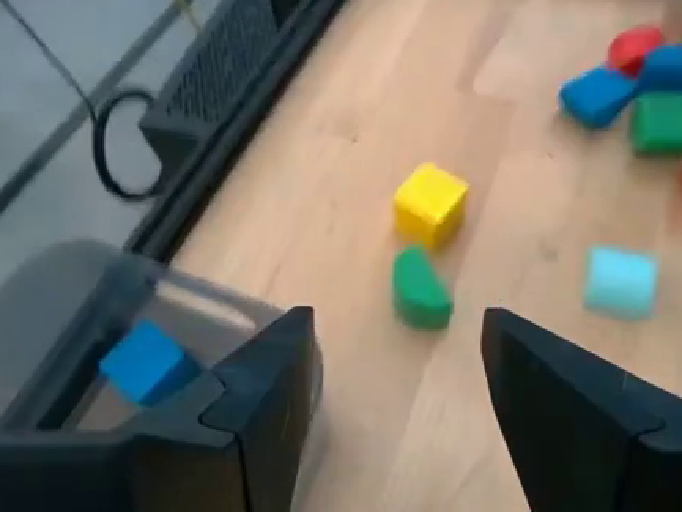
If the robot picked up the cyan block near (619,281), it would carry it to the grey bin near (81,301) by moving it to the left in the frame.
To place the blue block near (147,361) at the cyan block near (619,281), the robot would have to move it horizontally to the right in the image.
In this picture, the blue block near (147,361) is positioned, with respect to the green half-round block near (422,289), to the left.
The position of the green half-round block near (422,289), relative to the yellow cube near (430,202) in the camera's left/right, up/down and forward/back directions, is 0.3 inches left, 1.7 inches down and 1.0 inches back.
The vertical direction in the picture that takes the yellow cube near (430,202) to the cyan block near (619,281) is down.
In this shot, the vertical image direction of the yellow cube near (430,202) with respect to the blue block near (147,361) is up.
